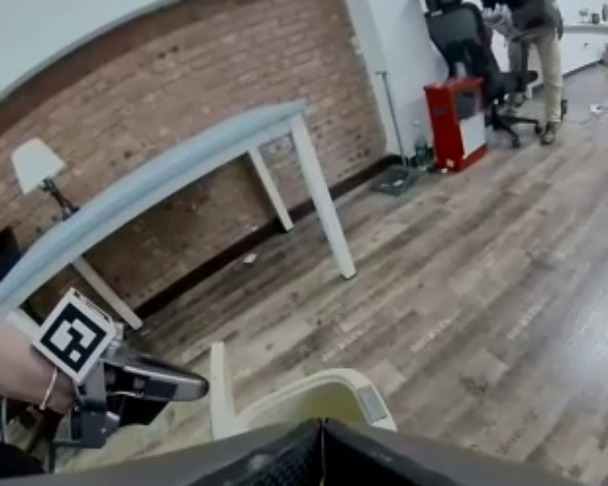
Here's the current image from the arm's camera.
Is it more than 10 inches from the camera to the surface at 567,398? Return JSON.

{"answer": true}

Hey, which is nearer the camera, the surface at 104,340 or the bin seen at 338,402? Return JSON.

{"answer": "surface at 104,340"}

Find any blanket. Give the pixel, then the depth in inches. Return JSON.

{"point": null, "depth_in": null}

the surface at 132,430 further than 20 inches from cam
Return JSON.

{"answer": true}

